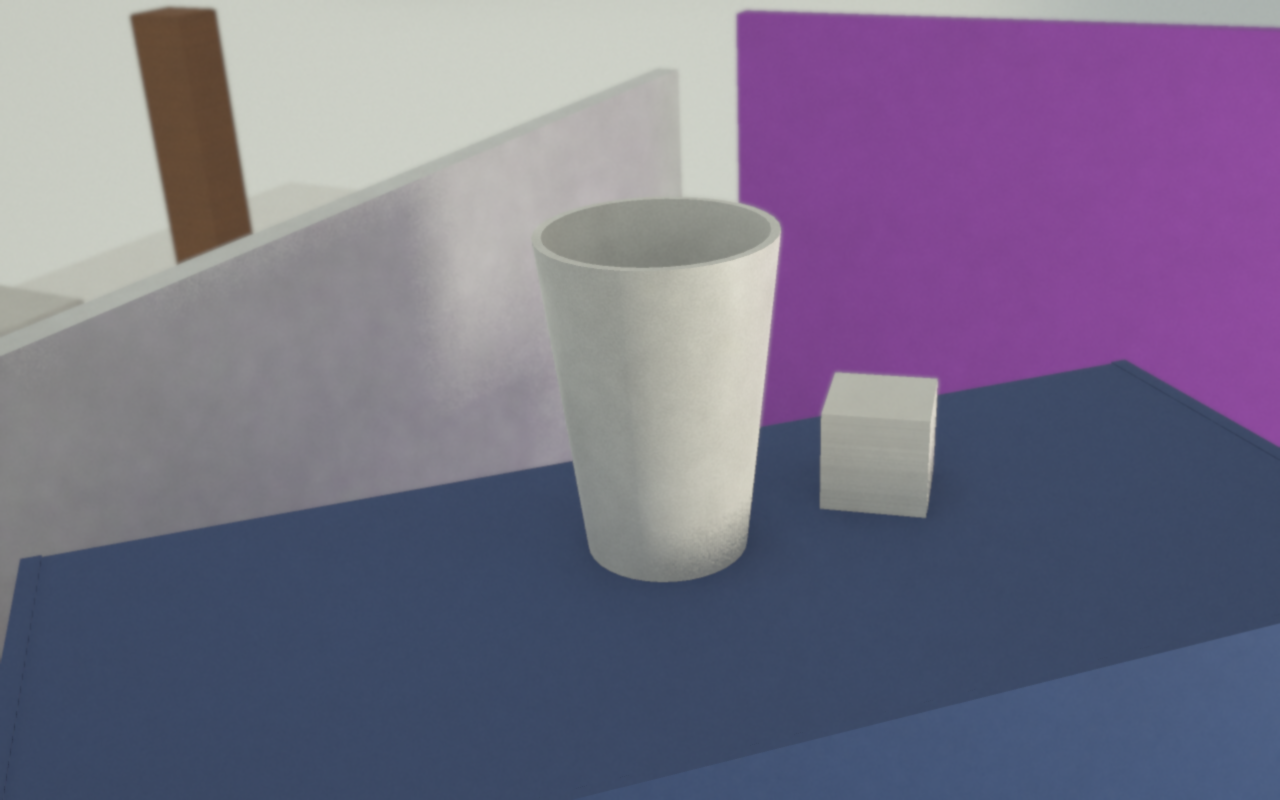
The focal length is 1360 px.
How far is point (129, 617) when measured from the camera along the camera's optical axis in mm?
444

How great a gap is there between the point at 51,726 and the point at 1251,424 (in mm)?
882

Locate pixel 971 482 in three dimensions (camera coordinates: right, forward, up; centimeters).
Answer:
(12.3, 50.5, -3.1)

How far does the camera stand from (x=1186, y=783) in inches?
16.88

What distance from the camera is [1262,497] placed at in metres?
0.485

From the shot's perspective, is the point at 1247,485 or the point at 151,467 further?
the point at 151,467

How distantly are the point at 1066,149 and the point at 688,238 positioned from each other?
24.52 inches

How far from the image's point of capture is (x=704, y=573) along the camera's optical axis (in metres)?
0.452

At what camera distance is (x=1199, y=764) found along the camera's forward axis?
42.7 centimetres

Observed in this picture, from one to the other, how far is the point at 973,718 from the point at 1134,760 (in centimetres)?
6.6

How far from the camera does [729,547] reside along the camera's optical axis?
17.88 inches

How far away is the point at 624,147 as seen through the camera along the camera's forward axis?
1.077 metres

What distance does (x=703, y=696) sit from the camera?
393mm

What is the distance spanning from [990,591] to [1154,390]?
18.2 centimetres

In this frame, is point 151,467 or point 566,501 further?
point 151,467

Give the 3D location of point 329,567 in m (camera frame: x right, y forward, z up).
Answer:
(-0.107, 0.468, -0.058)
